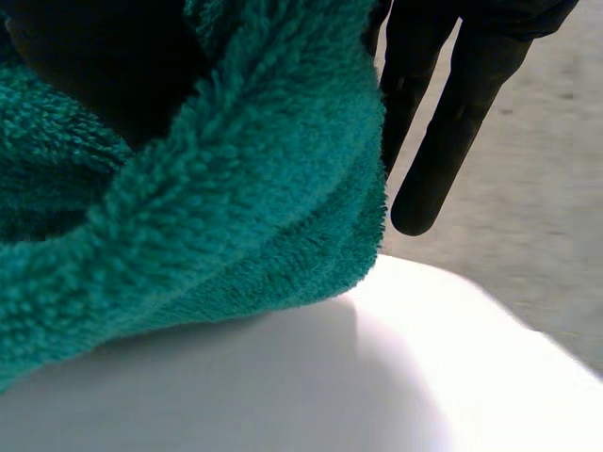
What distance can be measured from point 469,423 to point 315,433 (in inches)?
3.02

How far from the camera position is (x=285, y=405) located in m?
0.150

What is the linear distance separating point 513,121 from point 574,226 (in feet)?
0.519

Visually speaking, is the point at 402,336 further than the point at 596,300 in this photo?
No

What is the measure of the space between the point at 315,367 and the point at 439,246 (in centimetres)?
35.2

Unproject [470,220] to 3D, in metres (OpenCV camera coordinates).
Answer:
(0.221, -0.003, 0.475)

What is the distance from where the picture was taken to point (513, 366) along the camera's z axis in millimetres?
233

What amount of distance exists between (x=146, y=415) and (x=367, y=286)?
0.758 feet

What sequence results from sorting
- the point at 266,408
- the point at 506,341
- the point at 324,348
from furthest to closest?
the point at 506,341, the point at 324,348, the point at 266,408

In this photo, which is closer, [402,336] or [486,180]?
[402,336]

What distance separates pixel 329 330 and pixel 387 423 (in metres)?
0.074

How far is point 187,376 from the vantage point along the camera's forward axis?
0.154m

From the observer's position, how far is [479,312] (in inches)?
13.17

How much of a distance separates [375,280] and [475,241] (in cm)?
20.1

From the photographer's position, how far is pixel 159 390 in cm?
14.2

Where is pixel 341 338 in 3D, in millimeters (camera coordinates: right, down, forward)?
(25, 68, 218)

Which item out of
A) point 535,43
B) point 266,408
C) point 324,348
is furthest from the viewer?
point 535,43

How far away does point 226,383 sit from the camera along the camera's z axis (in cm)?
15.5

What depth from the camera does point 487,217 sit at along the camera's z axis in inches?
18.63

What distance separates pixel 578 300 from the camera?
0.488 metres

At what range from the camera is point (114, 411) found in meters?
0.127

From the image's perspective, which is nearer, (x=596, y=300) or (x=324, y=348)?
(x=324, y=348)

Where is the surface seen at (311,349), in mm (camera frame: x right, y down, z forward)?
(7, 67, 197)
